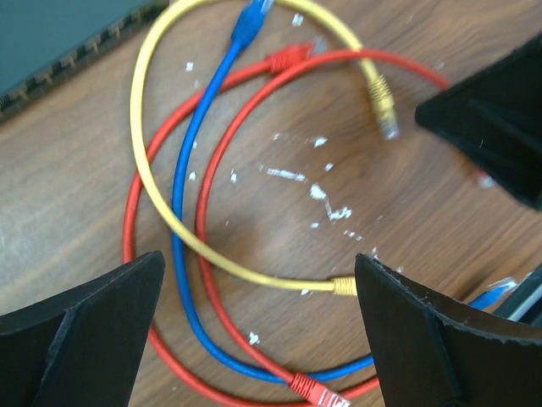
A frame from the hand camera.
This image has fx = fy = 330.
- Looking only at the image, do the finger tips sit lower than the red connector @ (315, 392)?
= no
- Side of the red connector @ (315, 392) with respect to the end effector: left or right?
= right
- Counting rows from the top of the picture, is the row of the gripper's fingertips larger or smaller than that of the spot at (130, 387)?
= smaller
